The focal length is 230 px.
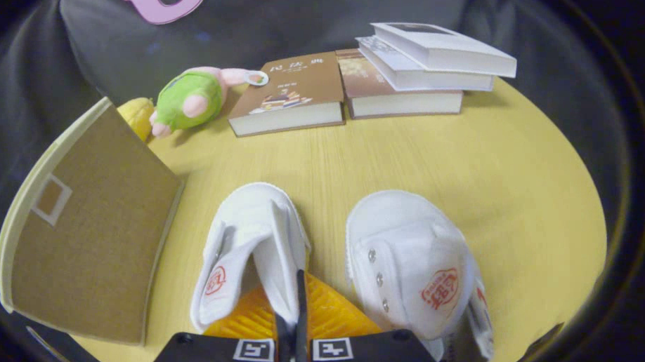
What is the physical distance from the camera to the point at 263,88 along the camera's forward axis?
34.6 centimetres

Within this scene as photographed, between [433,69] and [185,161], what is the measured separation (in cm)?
37.6

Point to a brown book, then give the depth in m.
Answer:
(293,96), 0.304 m

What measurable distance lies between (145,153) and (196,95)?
14.6cm

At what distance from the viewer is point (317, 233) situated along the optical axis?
0.20 meters

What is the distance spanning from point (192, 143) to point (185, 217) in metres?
0.17

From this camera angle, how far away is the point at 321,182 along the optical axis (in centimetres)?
24.0

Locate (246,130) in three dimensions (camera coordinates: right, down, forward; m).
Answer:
(-0.106, -0.083, 0.309)

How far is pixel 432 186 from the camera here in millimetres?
220

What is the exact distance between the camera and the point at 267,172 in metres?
0.26

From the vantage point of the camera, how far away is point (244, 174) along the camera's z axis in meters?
0.26

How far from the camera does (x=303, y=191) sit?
0.771ft

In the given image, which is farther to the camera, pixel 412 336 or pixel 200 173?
pixel 200 173

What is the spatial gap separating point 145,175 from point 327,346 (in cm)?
26.2

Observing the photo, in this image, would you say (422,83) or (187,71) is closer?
(422,83)

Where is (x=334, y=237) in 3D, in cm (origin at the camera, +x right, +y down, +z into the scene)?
(1.1, 5.7, 19.9)

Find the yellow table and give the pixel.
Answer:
[528, 209]

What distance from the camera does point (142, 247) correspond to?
0.18 metres

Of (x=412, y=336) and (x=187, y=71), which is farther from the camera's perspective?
(x=187, y=71)
